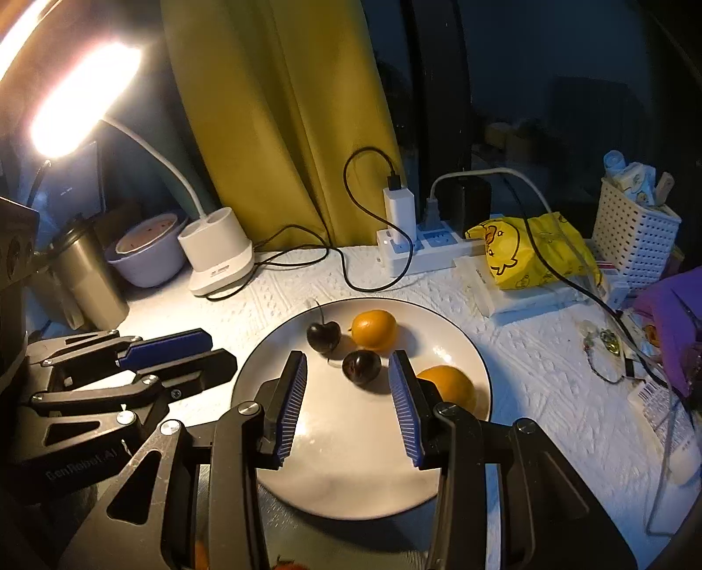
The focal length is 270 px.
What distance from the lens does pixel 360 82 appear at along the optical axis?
20.7 centimetres

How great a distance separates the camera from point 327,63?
7.97 inches

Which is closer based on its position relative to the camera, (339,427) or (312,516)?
(312,516)

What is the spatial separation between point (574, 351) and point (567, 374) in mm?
28

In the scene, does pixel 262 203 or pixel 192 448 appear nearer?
pixel 192 448

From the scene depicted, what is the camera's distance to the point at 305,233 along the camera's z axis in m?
0.38

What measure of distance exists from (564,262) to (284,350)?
264 millimetres

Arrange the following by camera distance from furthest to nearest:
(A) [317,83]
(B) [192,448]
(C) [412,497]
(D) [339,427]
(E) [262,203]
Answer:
1. (E) [262,203]
2. (A) [317,83]
3. (D) [339,427]
4. (C) [412,497]
5. (B) [192,448]

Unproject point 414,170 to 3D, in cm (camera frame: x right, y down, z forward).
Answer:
(9.3, -16.0, 34.0)

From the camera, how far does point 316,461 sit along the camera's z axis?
0.15 meters

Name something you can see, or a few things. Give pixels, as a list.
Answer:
- white plate [478,350]
- steel tumbler [88,280]

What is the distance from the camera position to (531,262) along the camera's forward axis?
19.7 centimetres

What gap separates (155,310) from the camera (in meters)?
0.31

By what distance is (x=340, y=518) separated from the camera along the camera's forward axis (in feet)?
0.32

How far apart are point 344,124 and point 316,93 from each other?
4.7cm

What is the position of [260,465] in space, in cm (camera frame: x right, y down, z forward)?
(-2.6, 5.3, 6.4)

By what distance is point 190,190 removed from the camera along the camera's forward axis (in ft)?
0.99

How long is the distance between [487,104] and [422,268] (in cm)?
28.0
